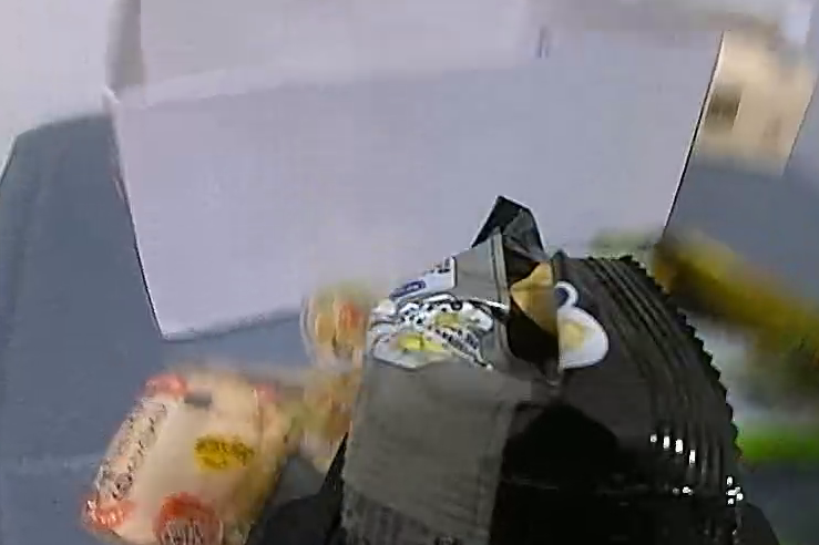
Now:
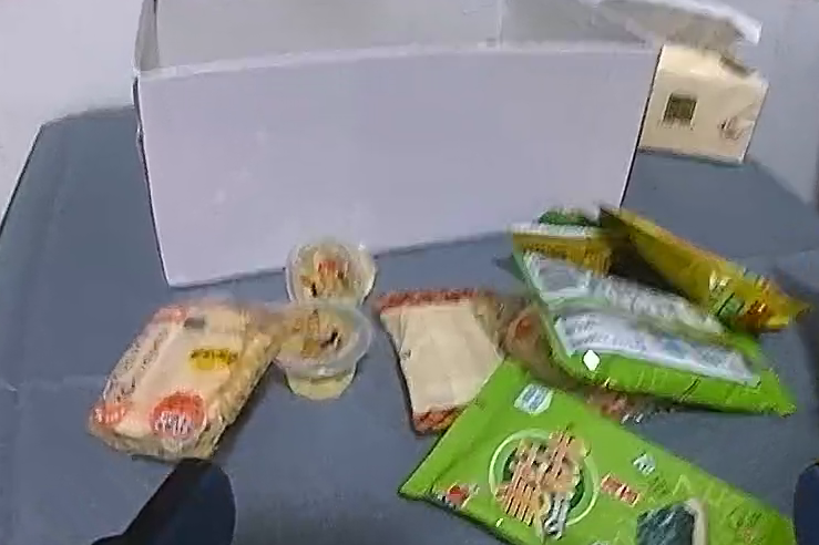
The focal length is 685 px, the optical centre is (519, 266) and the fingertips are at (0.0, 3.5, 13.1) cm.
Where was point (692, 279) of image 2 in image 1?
[763, 317]
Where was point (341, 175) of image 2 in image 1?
[363, 206]
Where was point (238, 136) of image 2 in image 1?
[236, 165]
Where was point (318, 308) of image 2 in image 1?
[343, 374]
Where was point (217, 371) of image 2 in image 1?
[231, 469]
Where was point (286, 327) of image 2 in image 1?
[307, 403]
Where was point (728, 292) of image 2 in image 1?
[805, 333]
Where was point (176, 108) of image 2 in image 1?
[170, 135]
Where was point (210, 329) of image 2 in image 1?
[216, 411]
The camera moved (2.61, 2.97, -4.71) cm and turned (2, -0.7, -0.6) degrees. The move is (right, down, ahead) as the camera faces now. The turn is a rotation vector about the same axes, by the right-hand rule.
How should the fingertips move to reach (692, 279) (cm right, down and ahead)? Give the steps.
In image 1: (763, 317)
Lens distortion: too large to triangulate
Estimated depth: about 35.1 cm
Right of the camera: about 9.1 cm
Down from the camera: about 0.7 cm
Offset = (right, down, depth) - fingertips = (9.1, 0.7, 35.1) - (0.0, 3.5, 13.1) = (9.1, -2.8, 22.0) cm
Between the fingers? no
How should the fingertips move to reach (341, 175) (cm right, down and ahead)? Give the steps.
In image 1: (363, 206)
Lens distortion: small
With the camera's turn undone = (363, 206) rotated by (-2, 0.7, 0.6) degrees = (373, 229)
Shift in y = 229 - 175 = 54 px
Pixels from centre = 229 - 266 = -37 px
Depth = (focal length * move down - pixels from centre * move ahead) / shift = (685 * 2.97 - (-37) * (-4.71)) / 54 = (2034.45 - 174.27) / 54 = 1860.18 / 54 = 34.4 cm
Right of the camera: about -9.2 cm
Down from the camera: about -4.7 cm
Offset = (right, down, depth) - fingertips = (-9.2, -4.7, 34.4) - (0.0, 3.5, 13.1) = (-9.2, -8.2, 21.3) cm
Between the fingers? no
